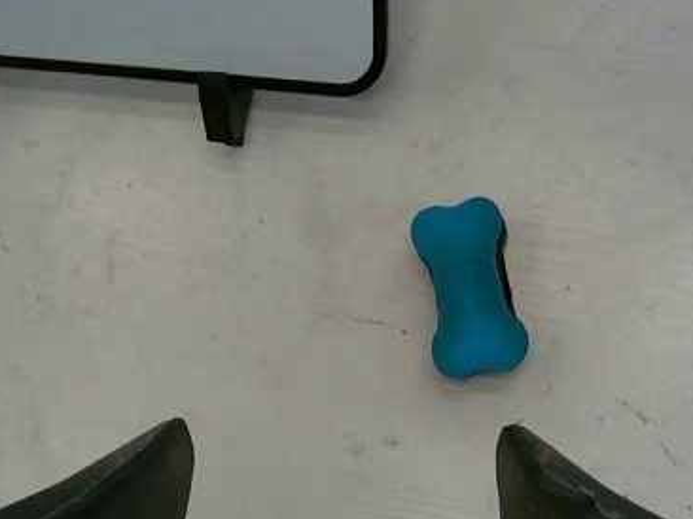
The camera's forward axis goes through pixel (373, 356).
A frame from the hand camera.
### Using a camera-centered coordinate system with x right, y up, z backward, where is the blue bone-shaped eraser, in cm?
(3.5, 4.7, -30.4)

